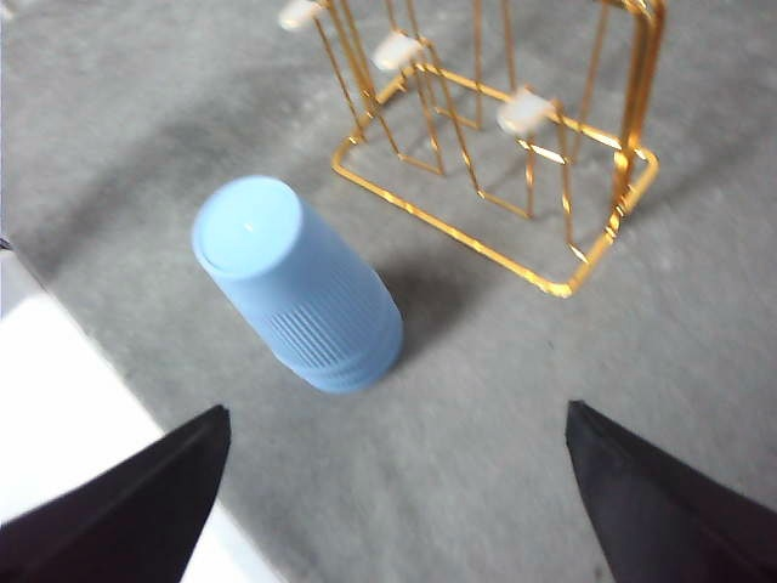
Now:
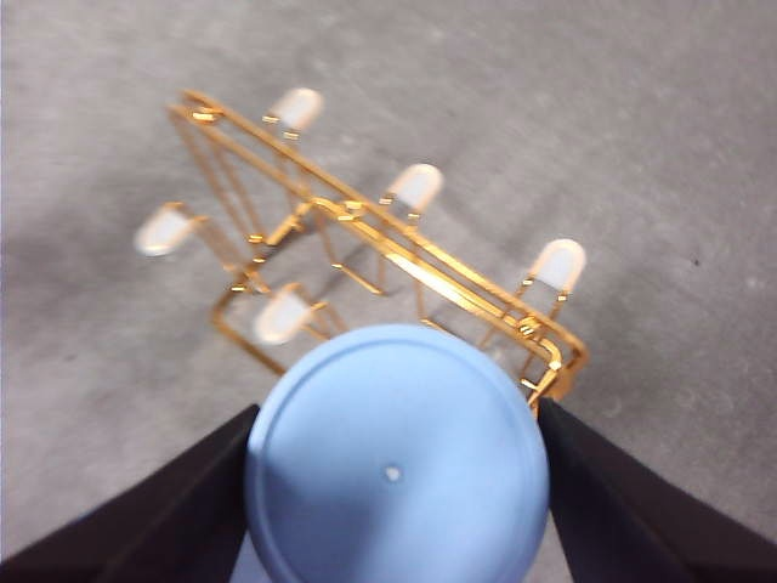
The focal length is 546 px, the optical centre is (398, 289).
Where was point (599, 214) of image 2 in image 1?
[687, 41]
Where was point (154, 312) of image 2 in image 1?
[284, 165]
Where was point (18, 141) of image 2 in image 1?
[170, 57]
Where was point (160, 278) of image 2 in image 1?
[289, 141]
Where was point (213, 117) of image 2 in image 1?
out of view
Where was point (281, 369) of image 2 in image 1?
[392, 197]
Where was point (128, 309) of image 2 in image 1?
[263, 164]
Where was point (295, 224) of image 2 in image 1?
[400, 85]
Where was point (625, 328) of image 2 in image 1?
[720, 129]
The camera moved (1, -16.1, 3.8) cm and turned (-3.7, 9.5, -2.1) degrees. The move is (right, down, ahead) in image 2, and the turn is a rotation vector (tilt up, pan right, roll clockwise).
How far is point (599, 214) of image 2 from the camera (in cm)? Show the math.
Match in image 1: (687, 41)
Lens distortion: small
With the camera's turn undone = (687, 41) rotated by (3.7, -9.5, 2.1) degrees = (595, 26)
Parallax in y = 26 - 214 = -188 px
Pixels from centre = 26 - 289 = -263 px
Depth = (focal length × move down - pixels from centre × move ahead) / parallax = (546 × (-16.1) - (-263) × 3.8) / (-188) = (-8790.6 - (-999.4)) / (-188) = -7791.2 / (-188) = 41.4 cm
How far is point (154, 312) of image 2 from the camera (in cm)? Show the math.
Match in image 1: (284, 165)
Lens distortion: small
With the camera's turn undone = (284, 165) rotated by (3.7, -9.5, 2.1) degrees = (188, 114)
Parallax in y = 114 - 312 = -198 px
Pixels from centre = 114 - 289 = -175 px
Depth = (focal length × move down - pixels from centre × move ahead) / parallax = (546 × (-16.1) - (-175) × 3.8) / (-198) = (-8790.6 - (-665)) / (-198) = -8125.6 / (-198) = 41.0 cm
